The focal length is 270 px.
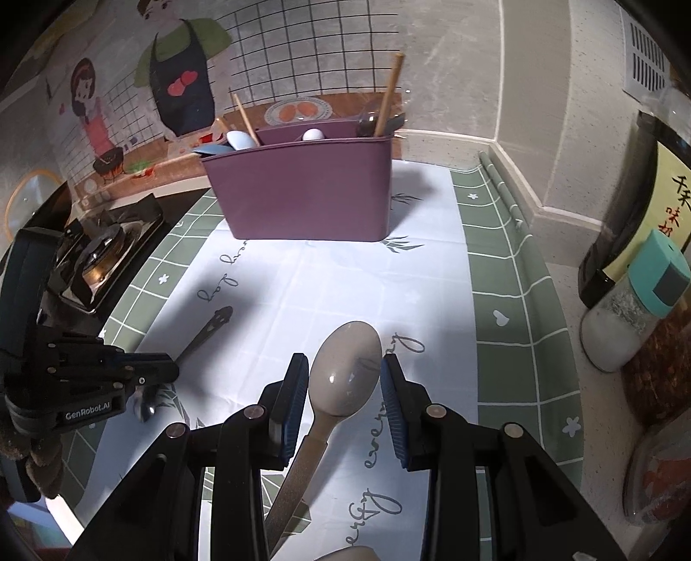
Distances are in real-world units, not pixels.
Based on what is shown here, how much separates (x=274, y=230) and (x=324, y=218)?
0.192 ft

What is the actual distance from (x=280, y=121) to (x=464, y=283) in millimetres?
381

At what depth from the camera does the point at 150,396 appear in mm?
170

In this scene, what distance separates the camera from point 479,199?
11.62 inches

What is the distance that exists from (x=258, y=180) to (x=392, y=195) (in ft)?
0.551

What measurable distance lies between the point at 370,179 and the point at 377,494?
228 mm

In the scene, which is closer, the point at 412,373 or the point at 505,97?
the point at 412,373

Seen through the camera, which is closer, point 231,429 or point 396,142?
point 231,429

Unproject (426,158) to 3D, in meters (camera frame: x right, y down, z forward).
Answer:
(0.127, -0.209, 0.358)

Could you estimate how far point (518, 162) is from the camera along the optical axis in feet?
0.787

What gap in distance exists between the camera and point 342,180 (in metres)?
0.210

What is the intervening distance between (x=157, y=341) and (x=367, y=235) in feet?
0.757

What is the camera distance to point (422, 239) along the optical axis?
255mm

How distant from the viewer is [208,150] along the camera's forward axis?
20.1 cm

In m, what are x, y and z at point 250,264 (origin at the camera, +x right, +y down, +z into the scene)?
(-0.095, -0.029, 0.258)

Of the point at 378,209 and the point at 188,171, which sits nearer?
the point at 378,209

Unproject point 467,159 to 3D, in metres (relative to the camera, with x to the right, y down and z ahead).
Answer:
(0.189, -0.206, 0.339)

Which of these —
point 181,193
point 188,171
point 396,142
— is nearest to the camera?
point 396,142

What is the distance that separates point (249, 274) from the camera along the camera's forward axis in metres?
0.249

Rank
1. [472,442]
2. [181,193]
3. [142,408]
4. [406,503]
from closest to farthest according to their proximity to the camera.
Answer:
[472,442]
[406,503]
[142,408]
[181,193]

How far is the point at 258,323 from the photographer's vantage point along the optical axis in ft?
0.690

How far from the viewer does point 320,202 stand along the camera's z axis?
0.760 feet

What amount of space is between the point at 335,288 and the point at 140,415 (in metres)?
0.210
